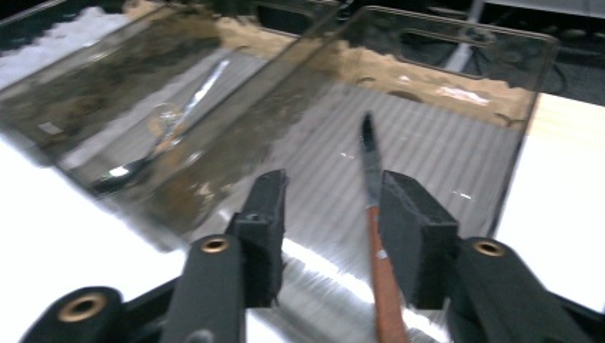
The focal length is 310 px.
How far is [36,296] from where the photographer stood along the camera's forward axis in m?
0.216

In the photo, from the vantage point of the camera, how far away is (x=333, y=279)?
20.4 centimetres

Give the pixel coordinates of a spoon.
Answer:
[167,139]

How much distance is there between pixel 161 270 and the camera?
0.715ft

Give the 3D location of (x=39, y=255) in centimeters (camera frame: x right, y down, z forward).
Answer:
(-20.2, 6.4, 23.7)

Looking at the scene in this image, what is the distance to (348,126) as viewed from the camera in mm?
291

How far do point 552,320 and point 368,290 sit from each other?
158 mm

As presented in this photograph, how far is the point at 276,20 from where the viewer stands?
35.0 cm

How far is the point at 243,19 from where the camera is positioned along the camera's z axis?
37.2 centimetres

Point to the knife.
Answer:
(374, 236)

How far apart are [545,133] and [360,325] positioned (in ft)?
0.770

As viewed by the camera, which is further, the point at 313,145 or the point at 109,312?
the point at 313,145

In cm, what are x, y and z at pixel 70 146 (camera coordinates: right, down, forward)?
(-22.4, -2.4, 29.8)

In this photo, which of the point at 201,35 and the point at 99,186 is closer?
the point at 99,186

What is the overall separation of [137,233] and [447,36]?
29.1cm

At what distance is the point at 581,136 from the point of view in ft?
0.866

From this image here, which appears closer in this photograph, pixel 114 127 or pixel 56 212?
pixel 56 212

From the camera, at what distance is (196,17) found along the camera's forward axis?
353mm

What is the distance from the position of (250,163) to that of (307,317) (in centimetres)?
11.2
